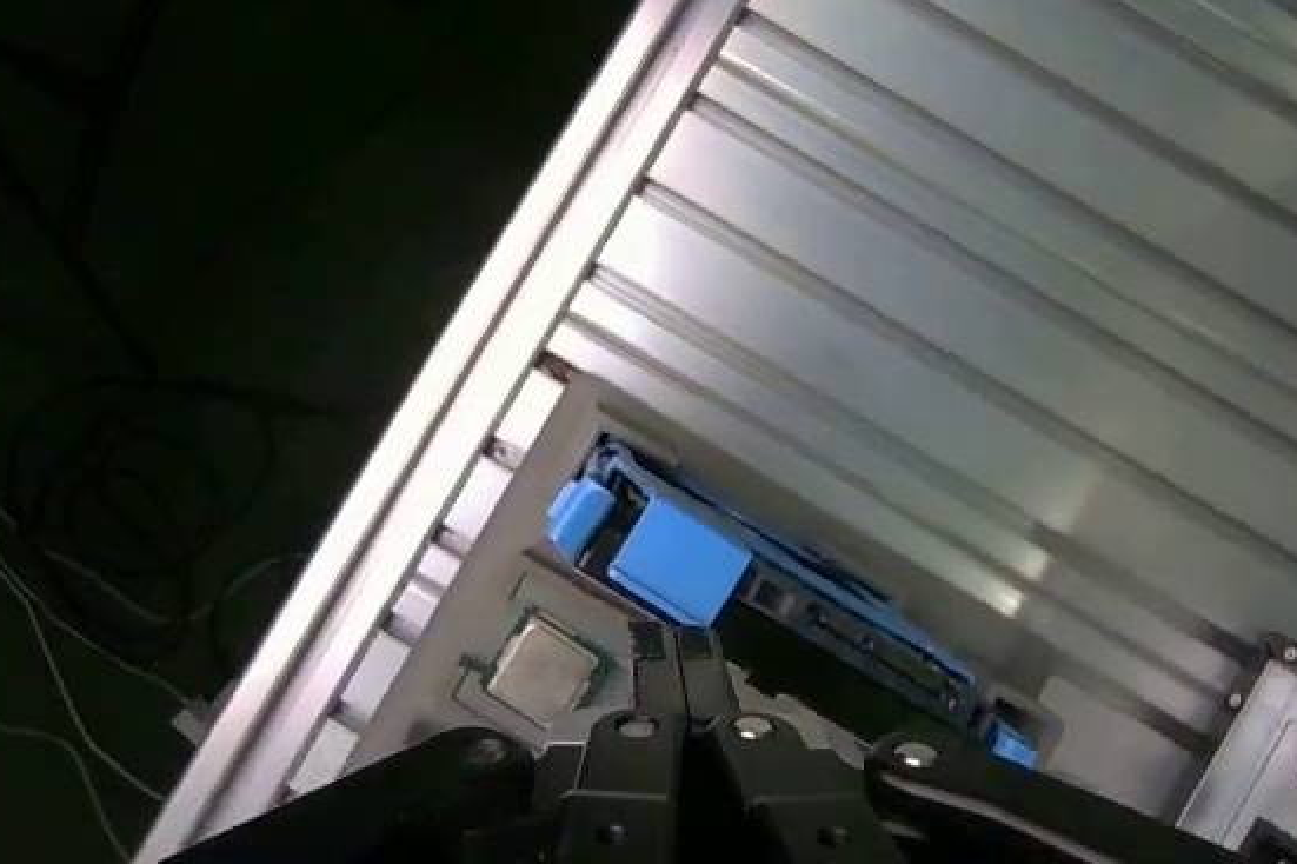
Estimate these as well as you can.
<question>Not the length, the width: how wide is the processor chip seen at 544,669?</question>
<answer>3 centimetres</answer>
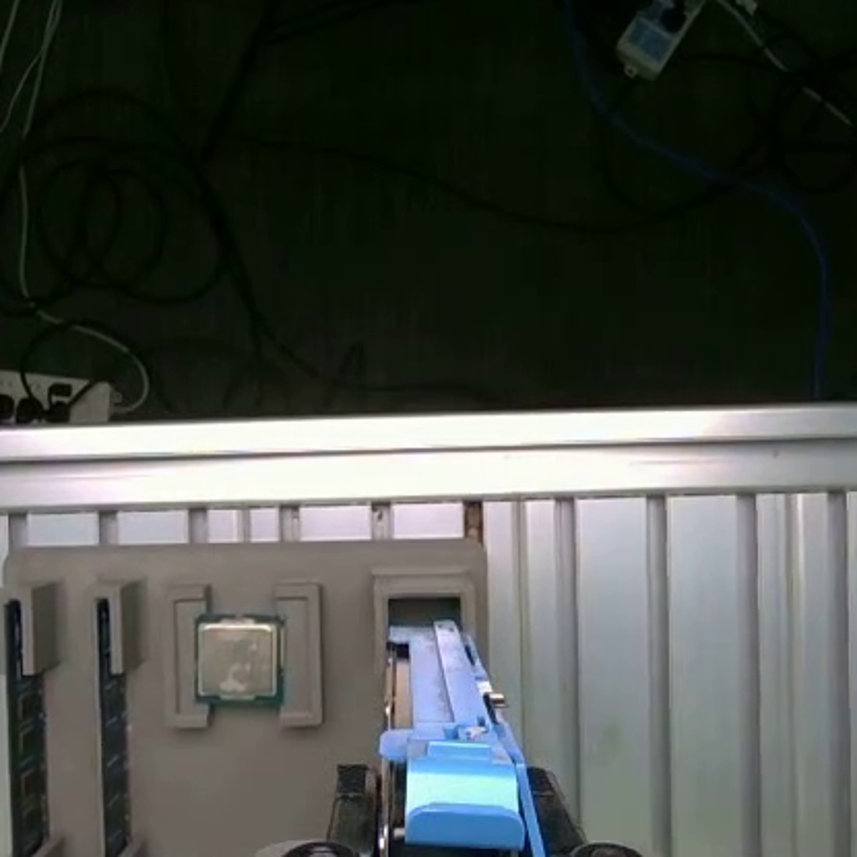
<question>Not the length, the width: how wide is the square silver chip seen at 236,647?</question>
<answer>3 centimetres</answer>
